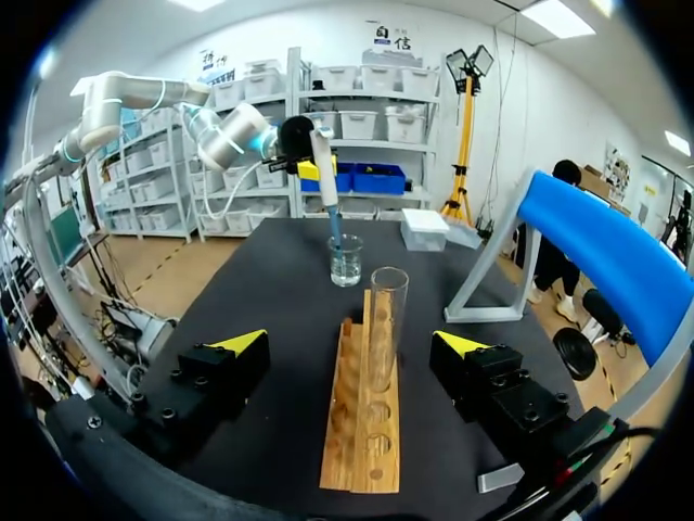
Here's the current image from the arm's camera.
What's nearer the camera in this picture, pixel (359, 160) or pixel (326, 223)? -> pixel (326, 223)
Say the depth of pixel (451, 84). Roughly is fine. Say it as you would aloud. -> one hundred sixty-five centimetres
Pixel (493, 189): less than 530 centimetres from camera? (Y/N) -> Y
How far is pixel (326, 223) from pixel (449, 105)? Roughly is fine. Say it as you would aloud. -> two hundred five centimetres
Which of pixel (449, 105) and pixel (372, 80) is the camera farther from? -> pixel (449, 105)
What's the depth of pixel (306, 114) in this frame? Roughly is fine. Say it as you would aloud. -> one hundred fifty-five centimetres
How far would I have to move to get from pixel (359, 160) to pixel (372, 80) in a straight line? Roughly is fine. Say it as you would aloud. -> ninety-one centimetres
